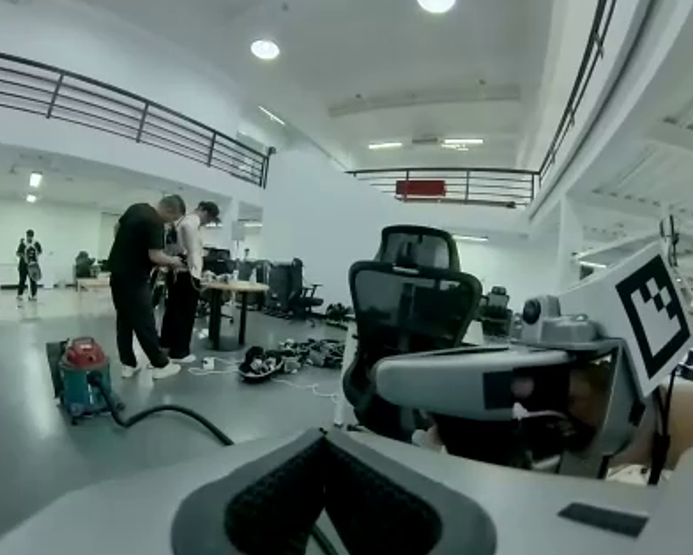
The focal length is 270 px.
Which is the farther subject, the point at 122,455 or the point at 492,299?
the point at 492,299

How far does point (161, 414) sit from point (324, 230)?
13.969 feet

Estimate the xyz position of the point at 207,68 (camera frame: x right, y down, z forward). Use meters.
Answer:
(-2.743, -4.438, 4.393)

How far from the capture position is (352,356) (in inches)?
63.61

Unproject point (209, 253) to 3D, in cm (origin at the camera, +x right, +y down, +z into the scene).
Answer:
(-197.3, -37.3, 358.1)

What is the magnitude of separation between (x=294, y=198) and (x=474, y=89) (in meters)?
5.193

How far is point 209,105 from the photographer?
4650 mm

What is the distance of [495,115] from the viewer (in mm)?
6387

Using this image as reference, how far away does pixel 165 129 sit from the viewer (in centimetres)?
378.9

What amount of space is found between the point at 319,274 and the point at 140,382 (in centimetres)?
374.5

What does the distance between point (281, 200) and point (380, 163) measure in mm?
4859

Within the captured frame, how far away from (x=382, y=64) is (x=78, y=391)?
733.9 cm

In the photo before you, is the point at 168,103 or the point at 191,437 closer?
the point at 191,437

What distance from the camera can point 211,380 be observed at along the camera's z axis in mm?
1960

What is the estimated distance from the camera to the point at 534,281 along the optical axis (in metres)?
5.634

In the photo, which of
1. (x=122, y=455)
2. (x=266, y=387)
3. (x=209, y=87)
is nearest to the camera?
(x=122, y=455)

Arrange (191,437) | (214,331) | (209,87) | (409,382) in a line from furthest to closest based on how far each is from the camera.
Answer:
(209,87)
(214,331)
(191,437)
(409,382)

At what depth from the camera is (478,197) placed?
18.921ft

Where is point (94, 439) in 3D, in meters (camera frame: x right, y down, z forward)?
(-1.363, 0.866, 0.933)

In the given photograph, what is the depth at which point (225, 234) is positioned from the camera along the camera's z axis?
5.184m

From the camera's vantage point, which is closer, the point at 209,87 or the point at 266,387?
the point at 266,387

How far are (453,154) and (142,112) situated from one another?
8.375 meters

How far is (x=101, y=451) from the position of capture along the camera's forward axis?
0.879 metres
